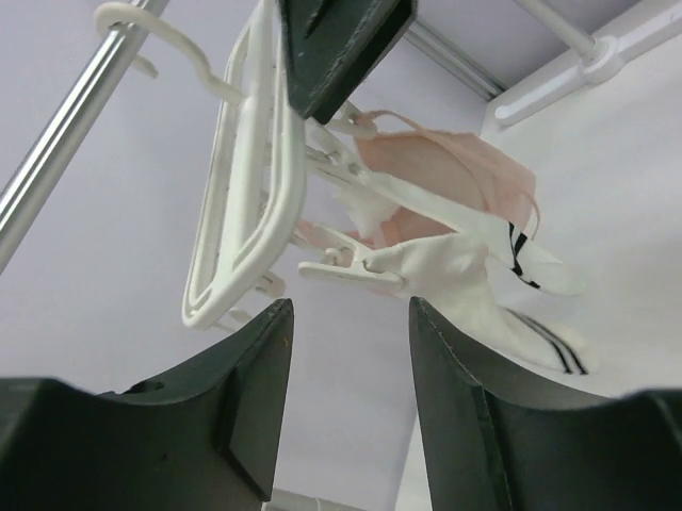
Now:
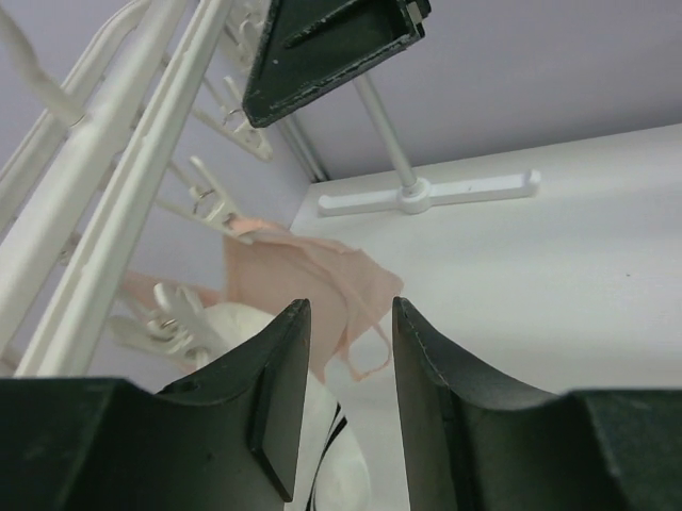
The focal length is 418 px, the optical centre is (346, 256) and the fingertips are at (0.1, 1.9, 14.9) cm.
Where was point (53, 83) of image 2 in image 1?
[221, 81]
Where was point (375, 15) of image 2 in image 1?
out of view
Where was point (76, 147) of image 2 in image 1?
[246, 112]
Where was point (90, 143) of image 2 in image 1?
[253, 107]
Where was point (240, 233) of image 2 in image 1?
[360, 130]
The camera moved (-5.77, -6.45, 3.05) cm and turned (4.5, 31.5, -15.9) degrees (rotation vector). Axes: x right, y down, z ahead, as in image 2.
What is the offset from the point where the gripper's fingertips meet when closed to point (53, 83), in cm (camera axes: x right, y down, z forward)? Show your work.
In image 1: (221, 81)
Lens distortion: small
Corrected for the turn = (221, 81) rotated by (-4.5, -31.5, 15.9) degrees = (-22, -11)
Shift in y = -11 - 83 = -94 px
Pixels from centre = -11 - 256 = -267 px
Depth = (focal length · move down - pixels from centre · move ahead) / shift = (418 · (-6.45) - (-267) · 3.05) / (-94) = (-2696.1 - (-814.35)) / (-94) = -1881.75 / (-94) = 20.0 cm
Right of the camera ≈ -14.2 cm
Down from the camera ≈ -8.4 cm
From the fingertips = (right, down, depth) - fingertips = (-14.2, -8.4, 20.0) - (0.1, 1.9, 14.9) = (-14.3, -10.3, 5.1) cm
Would closing now pinch that exact spot? no
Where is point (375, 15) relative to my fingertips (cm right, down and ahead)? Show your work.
In image 1: out of view, so can't triangulate
Depth by eye ≈ 17.2 cm
Right of the camera = (x - centre x) · depth / focal length = (375 - 346) · 17.2 / 418 = 1.2 cm
Down from the camera = (y - centre y) · depth / focal length = (15 - 256) · 17.2 / 418 = -9.9 cm
From the fingertips = (right, down, depth) - fingertips = (1.2, -9.9, 17.2) - (0.1, 1.9, 14.9) = (1.1, -11.8, 2.3) cm
Would closing now pinch that exact spot? no
